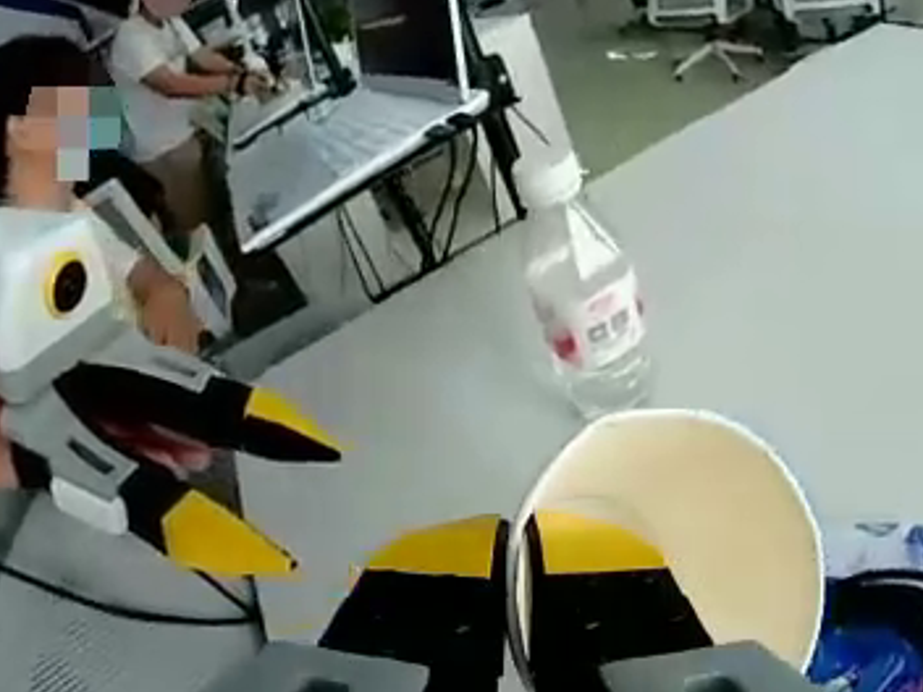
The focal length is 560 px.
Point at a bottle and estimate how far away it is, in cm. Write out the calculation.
Position in the image: (583, 284)
Opposite edges: (534, 300), (631, 268)
Apparent span = sqrt((631 - 534)^2 + (300 - 268)^2) = 102 px
True span: about 5.2 cm
Depth = focal length * true span / apparent span = 560 * 5.2 / 102 = 28.5 cm
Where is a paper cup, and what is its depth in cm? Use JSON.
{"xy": [680, 478], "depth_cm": 11.3}
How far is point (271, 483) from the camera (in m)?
0.380
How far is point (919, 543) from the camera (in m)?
0.183
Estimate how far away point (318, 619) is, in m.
0.269
